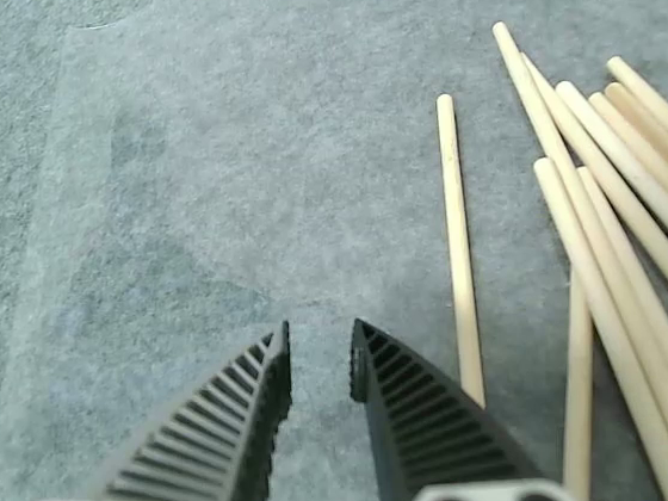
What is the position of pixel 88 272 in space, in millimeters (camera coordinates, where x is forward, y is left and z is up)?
(226, 102, -9)

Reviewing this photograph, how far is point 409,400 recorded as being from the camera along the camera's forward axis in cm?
10.2

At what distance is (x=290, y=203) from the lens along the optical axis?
200 millimetres

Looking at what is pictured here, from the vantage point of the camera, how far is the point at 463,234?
0.167 metres

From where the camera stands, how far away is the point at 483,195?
17.2cm

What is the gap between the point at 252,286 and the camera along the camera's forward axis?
7.51 inches

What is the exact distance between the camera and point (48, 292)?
23.0 cm

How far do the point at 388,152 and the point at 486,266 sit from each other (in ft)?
0.188

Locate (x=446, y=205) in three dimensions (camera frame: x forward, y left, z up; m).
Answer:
(0.173, -0.036, 0.014)

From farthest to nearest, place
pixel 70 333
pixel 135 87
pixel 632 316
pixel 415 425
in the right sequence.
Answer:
pixel 135 87, pixel 70 333, pixel 632 316, pixel 415 425

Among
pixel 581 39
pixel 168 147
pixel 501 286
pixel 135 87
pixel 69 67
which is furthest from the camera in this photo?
pixel 69 67

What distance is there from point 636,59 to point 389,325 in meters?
0.115

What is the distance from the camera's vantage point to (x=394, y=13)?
22.1 centimetres

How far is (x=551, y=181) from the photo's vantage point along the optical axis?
6.29 inches

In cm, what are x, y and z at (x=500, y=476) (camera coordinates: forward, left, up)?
(8.2, -2.5, -3.4)

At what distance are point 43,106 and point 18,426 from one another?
17.4 centimetres

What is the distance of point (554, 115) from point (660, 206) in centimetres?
4.4

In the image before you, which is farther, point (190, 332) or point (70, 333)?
point (70, 333)

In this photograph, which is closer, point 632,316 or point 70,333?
point 632,316

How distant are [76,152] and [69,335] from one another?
3.84 inches

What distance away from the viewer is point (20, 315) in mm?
231

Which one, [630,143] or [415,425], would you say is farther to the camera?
[630,143]

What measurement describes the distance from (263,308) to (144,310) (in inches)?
2.02
